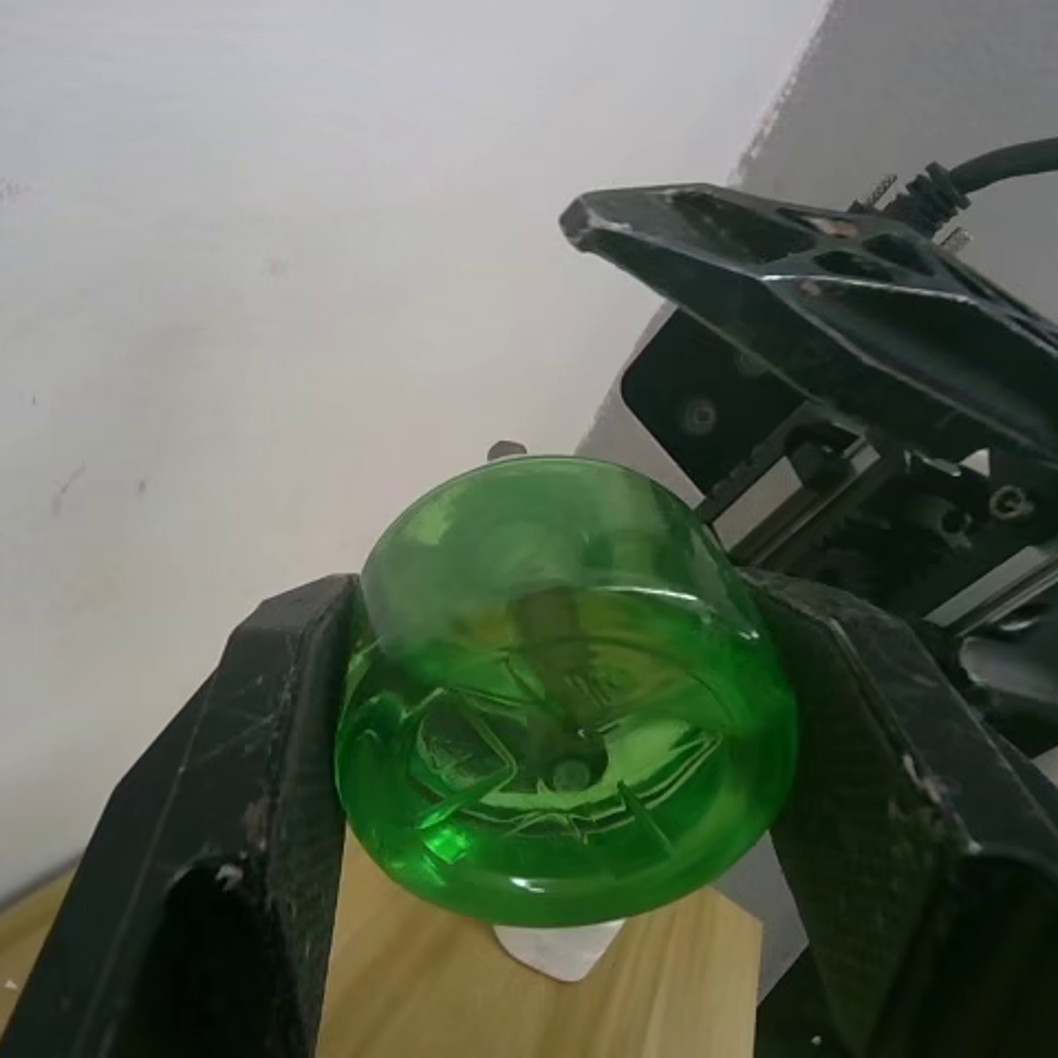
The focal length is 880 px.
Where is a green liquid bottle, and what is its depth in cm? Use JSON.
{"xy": [563, 706], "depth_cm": 7.8}
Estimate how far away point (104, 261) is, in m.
0.216
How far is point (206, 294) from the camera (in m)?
0.252
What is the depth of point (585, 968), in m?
0.435
